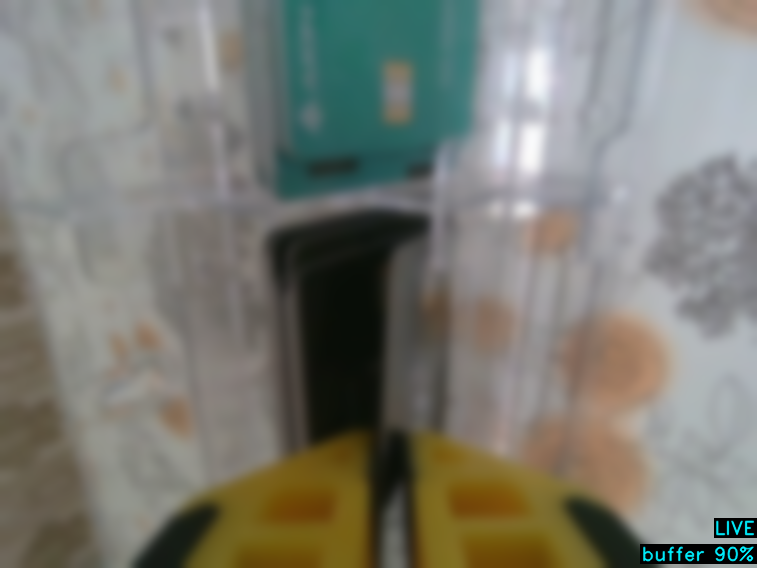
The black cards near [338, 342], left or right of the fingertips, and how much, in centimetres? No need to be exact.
left by 1 cm
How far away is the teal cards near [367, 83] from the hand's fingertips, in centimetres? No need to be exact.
7 cm
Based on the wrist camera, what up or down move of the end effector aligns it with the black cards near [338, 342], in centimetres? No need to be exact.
up by 2 cm
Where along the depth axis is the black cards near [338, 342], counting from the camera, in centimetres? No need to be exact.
9 cm
